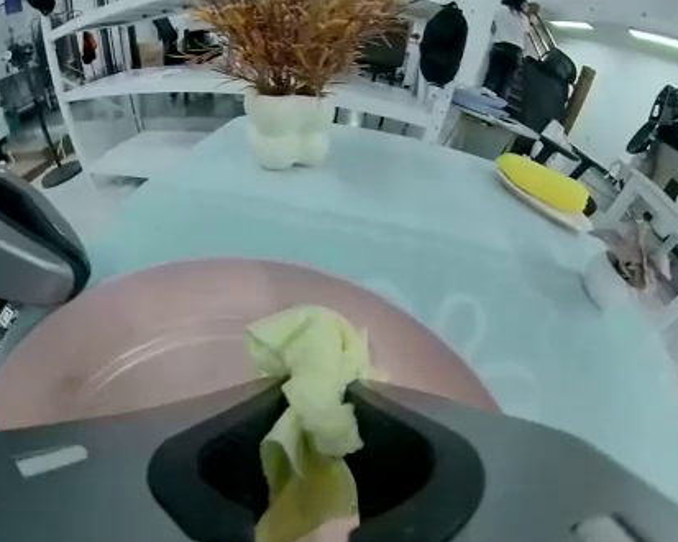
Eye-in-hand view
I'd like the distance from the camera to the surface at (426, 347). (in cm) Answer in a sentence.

The surface at (426, 347) is at a depth of 12 centimetres.

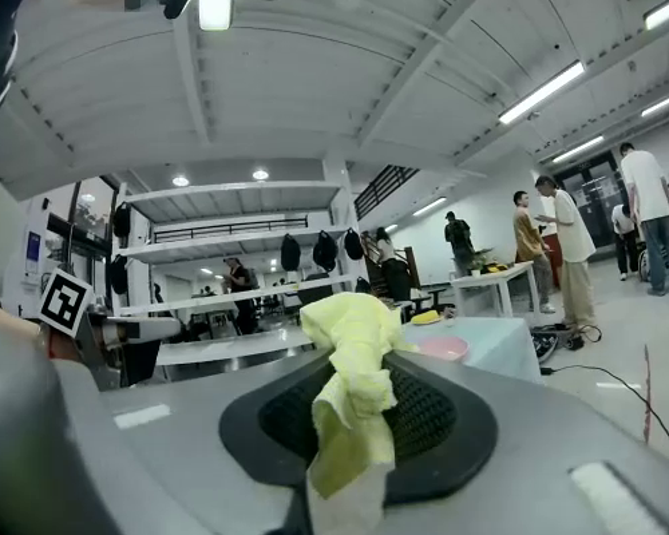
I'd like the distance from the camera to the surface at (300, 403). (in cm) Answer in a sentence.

The surface at (300, 403) is at a depth of 7 centimetres.

